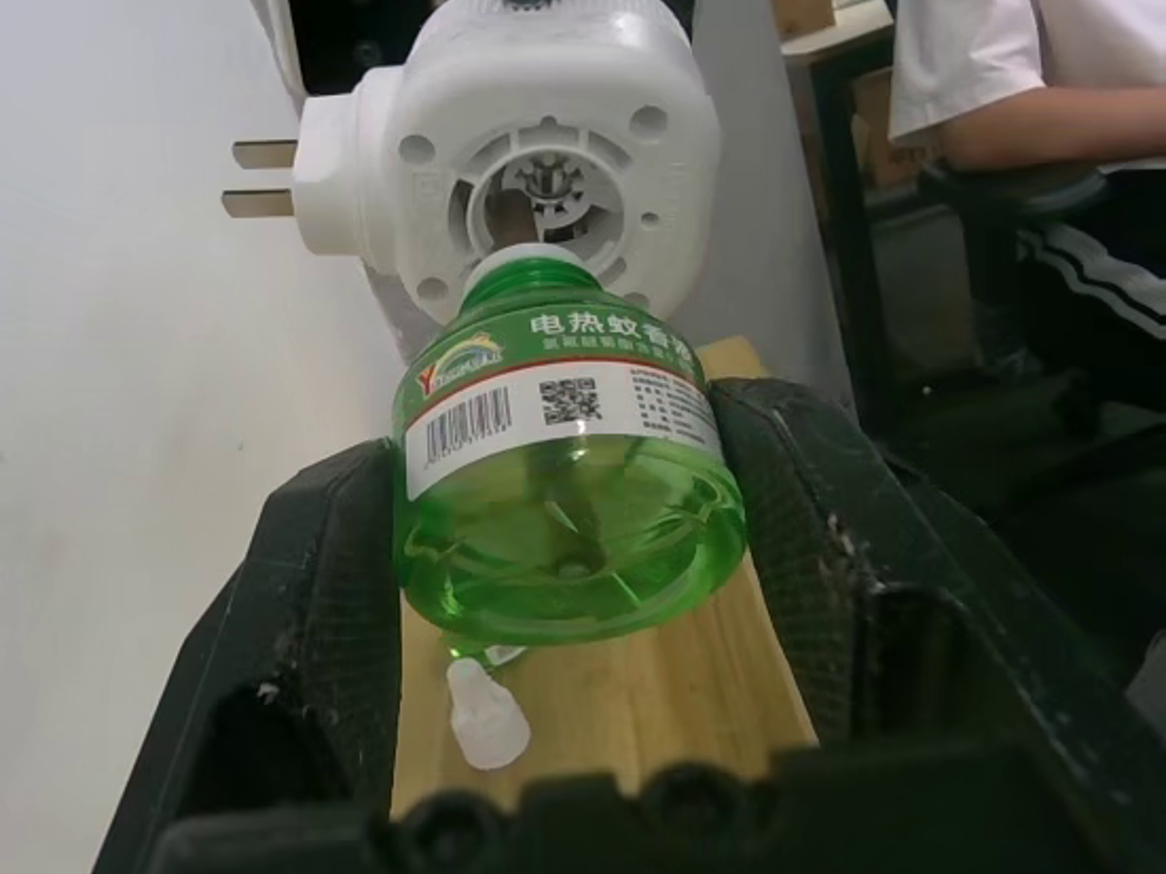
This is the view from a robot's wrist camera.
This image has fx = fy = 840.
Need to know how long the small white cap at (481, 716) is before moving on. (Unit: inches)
I make the small white cap at (481, 716) about 1.8 inches.
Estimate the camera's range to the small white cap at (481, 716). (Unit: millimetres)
I'd estimate 330 millimetres.
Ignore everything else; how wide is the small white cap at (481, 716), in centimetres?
2.7 centimetres or so.
